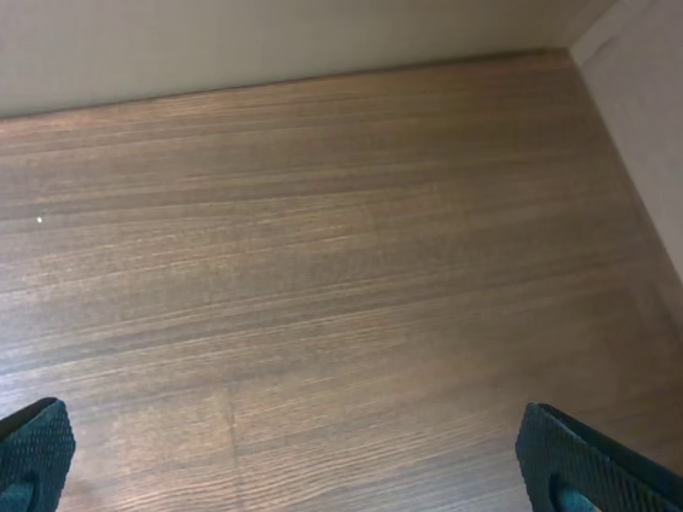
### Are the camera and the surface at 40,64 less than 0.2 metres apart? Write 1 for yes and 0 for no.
0

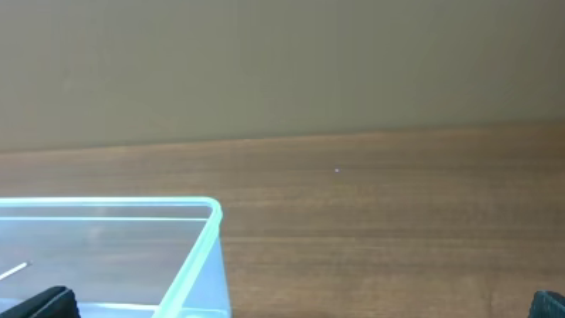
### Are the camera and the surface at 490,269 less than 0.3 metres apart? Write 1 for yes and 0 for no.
0

